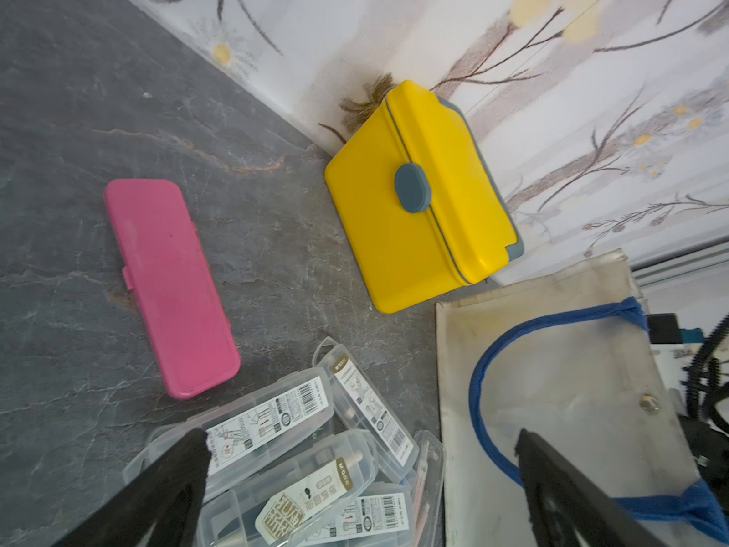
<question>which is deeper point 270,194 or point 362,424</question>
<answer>Point 270,194.</answer>
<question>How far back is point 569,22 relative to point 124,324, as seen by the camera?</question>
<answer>13.2 cm.</answer>
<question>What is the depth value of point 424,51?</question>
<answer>36.1 cm.</answer>
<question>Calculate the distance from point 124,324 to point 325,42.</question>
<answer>34.0 cm.</answer>
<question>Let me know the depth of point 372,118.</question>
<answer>32.9 cm.</answer>
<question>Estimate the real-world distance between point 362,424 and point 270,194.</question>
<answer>23.3 cm.</answer>
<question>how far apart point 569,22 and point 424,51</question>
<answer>15.9 cm.</answer>
